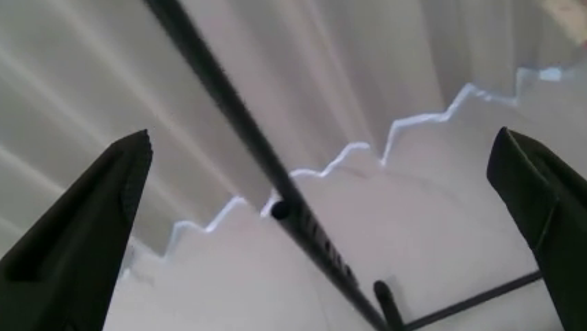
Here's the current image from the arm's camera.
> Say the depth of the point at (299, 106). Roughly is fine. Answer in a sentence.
Looking through the camera, the point at (299, 106) is about 1.21 metres away.
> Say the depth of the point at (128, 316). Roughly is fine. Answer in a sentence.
Looking through the camera, the point at (128, 316) is about 1.37 metres away.
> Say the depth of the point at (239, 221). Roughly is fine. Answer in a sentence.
Looking through the camera, the point at (239, 221) is about 1.42 metres away.
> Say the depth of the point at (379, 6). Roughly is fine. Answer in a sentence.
Looking through the camera, the point at (379, 6) is about 1.06 metres away.
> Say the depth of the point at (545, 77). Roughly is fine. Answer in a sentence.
Looking through the camera, the point at (545, 77) is about 1.29 metres away.
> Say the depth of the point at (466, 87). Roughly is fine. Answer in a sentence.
Looking through the camera, the point at (466, 87) is about 1.34 metres away.
